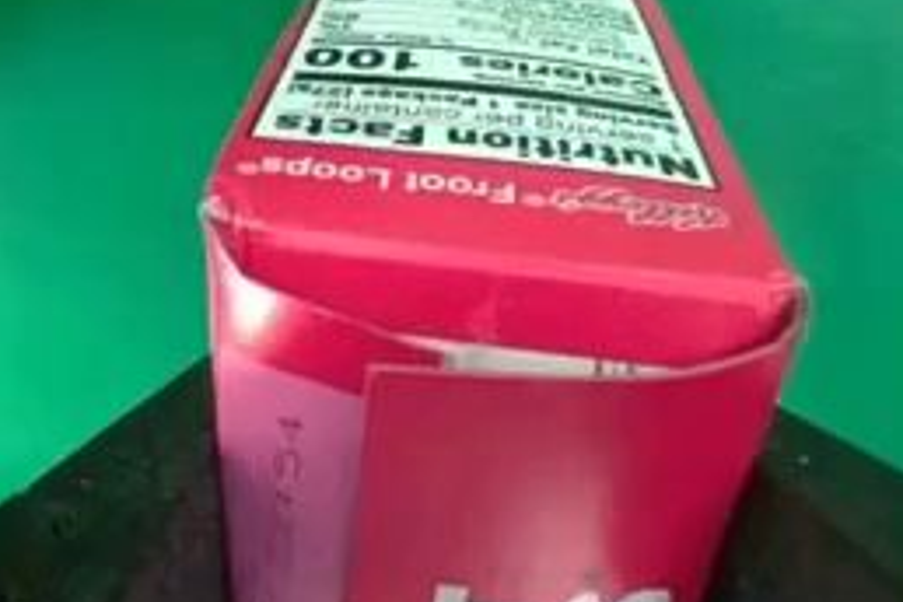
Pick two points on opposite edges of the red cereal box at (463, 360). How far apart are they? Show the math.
Physical span ≈ 3.8 cm
Edge pixels: (210, 359), (788, 363)
Span in pixels = sqrt((788 - 210)^2 + (363 - 359)^2) = 578 px
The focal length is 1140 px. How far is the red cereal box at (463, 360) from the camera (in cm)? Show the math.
Distance from the camera = focal length * physical span / span in pixels = 1140 * 3.8 / 578 = 7.5 cm
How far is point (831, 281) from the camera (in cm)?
21.8
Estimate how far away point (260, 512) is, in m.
0.08
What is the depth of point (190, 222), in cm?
24.0
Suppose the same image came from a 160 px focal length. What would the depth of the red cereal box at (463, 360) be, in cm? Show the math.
Distance from the camera = focal length * physical span / span in pixels = 160 * 3.8 / 578 = 1.1 cm
